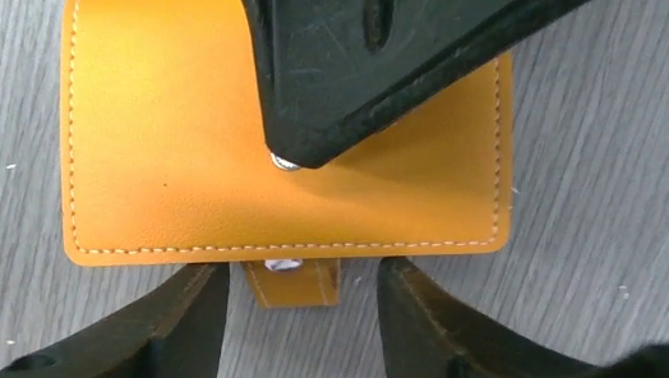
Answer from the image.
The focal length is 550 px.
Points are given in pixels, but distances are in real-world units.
Measure how far the spot at column 518, row 225 and the spot at column 471, row 273 are from each other. No need to be exact.
Measured point to point, the spot at column 518, row 225 and the spot at column 471, row 273 are 20 mm apart.
So which is further, the spot at column 518, row 225 or the spot at column 234, row 86?
Of the spot at column 518, row 225 and the spot at column 234, row 86, the one farther from the camera is the spot at column 518, row 225.
Quick one: the spot at column 471, row 273 nearer the lens than the spot at column 174, row 40? Yes or no?
No.
Pick the farther one: the spot at column 556, row 337 or the spot at column 134, row 110.
Of the two, the spot at column 556, row 337 and the spot at column 134, row 110, the farther is the spot at column 556, row 337.
distance the spot at column 573, row 3 and the spot at column 134, row 110
No need to be exact.
Between the spot at column 573, row 3 and the spot at column 134, row 110, the distance is 93 mm.
How far is the spot at column 174, row 40 from the spot at column 234, row 86? No need to be exact.
The spot at column 174, row 40 and the spot at column 234, row 86 are 17 mm apart.
